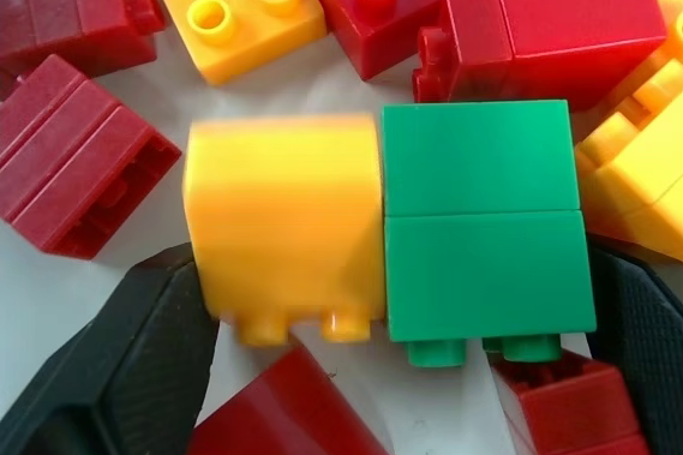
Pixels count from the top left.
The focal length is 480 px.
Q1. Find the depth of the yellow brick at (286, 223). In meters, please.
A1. 0.078 meters

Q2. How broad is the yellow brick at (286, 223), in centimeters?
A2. 3.1 centimeters

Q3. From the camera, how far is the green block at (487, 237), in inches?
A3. 3.1 inches

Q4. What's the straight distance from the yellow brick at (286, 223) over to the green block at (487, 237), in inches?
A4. 1.3 inches

